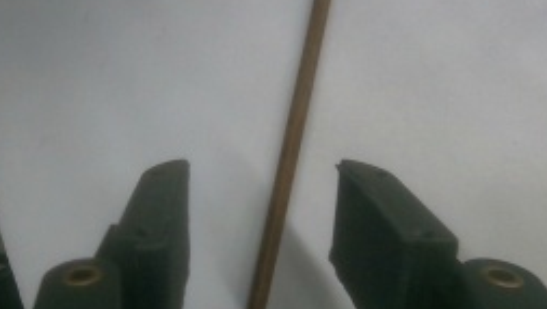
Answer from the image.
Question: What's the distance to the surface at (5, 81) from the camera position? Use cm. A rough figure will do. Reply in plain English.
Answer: The camera is separated from the surface at (5, 81) by 16 cm.

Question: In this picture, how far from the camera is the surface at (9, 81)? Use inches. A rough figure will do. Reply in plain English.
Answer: In camera coordinates, the surface at (9, 81) has a depth of 6 in.

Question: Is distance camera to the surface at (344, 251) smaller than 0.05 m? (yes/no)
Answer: no

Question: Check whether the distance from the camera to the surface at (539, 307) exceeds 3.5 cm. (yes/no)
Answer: yes

